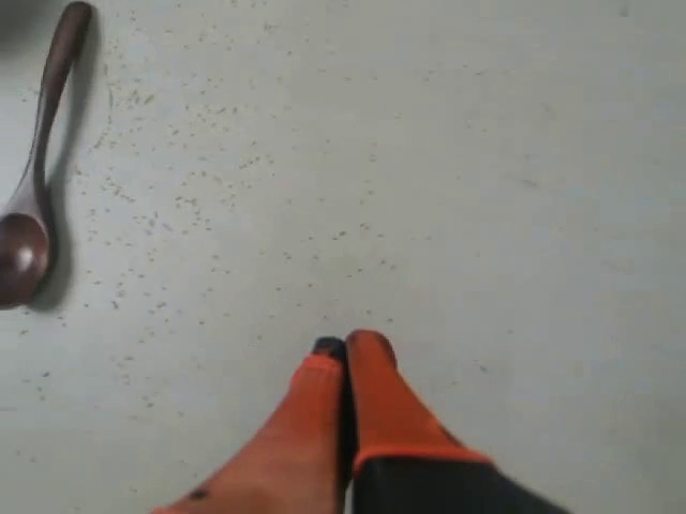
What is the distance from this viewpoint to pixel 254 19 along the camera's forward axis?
11.82 inches

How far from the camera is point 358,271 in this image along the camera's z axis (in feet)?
0.880

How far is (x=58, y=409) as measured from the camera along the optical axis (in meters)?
0.276

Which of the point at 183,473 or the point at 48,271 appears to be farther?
the point at 48,271

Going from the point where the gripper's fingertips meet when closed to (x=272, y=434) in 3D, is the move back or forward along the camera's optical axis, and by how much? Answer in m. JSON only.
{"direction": "back", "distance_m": 0.042}

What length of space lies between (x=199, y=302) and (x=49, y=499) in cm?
12.4

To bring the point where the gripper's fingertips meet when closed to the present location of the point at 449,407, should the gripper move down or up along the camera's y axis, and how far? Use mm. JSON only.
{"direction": "down", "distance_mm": 49}

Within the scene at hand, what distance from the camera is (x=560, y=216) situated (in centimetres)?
26.1

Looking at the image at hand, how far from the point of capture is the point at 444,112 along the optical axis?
10.94 inches

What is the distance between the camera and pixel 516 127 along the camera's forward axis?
10.71 inches

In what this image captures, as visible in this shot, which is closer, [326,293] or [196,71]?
[326,293]

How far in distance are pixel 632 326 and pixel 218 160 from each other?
0.223 m

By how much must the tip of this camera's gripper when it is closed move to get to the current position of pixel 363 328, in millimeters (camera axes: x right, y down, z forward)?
(9, 13, 143)

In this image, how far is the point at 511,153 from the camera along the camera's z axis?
0.270 m

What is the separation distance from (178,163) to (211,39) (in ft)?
0.244

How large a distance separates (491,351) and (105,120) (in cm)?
24.2

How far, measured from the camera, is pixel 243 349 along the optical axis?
0.269 metres

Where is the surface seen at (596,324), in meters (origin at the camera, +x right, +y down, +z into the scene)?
(0.120, 0.043, 0.251)

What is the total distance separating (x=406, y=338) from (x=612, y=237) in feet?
0.363

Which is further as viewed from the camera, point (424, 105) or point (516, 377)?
point (424, 105)

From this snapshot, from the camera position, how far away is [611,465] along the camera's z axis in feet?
0.790

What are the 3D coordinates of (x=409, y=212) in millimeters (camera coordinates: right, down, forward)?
(35, -11, 270)

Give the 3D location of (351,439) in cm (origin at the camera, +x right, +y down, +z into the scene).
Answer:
(0.2, 4.1, 10.6)

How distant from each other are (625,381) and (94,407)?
260mm

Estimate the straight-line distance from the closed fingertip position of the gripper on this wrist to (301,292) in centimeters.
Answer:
15.2
